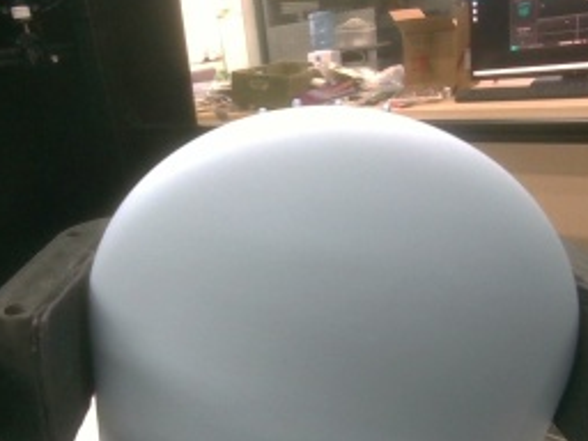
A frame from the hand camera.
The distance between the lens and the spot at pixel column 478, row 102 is 148.8 centimetres.
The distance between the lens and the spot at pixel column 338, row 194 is 7.0 centimetres.
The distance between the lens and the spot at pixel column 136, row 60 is 130.2 centimetres.
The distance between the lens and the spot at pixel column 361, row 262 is 6.9 centimetres.
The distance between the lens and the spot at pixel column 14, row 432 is 6.8 centimetres.
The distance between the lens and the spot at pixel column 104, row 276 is 7.5 centimetres.
